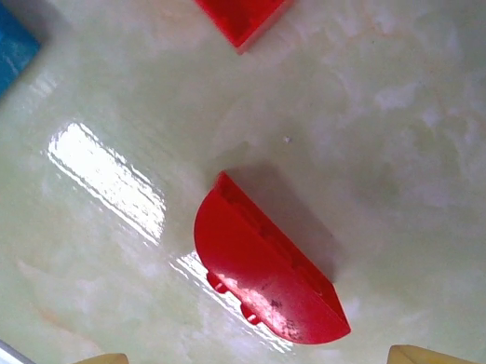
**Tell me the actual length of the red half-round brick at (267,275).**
That's around 6.0cm.

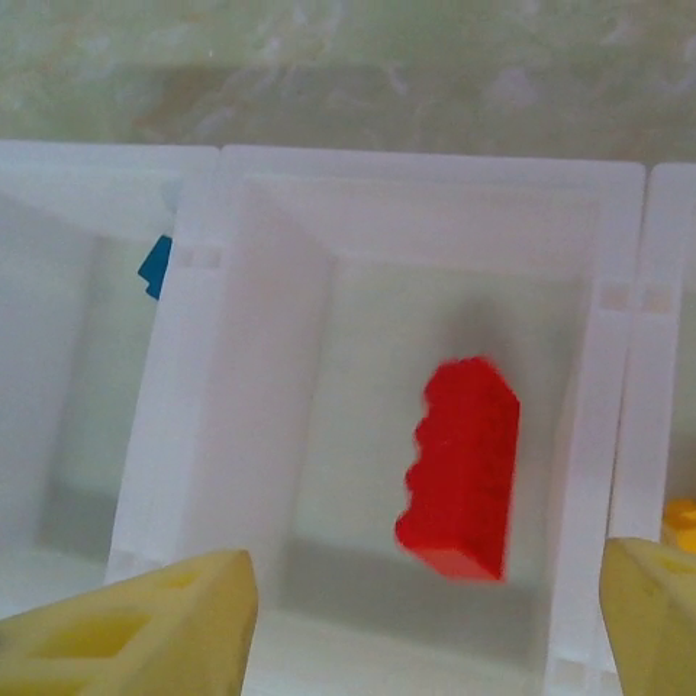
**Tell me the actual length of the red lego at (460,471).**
That's around 6.8cm.

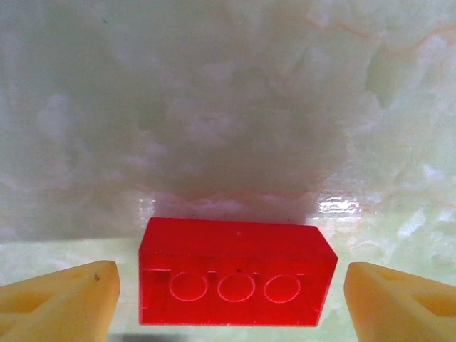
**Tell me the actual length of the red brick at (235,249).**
That's around 6.4cm.

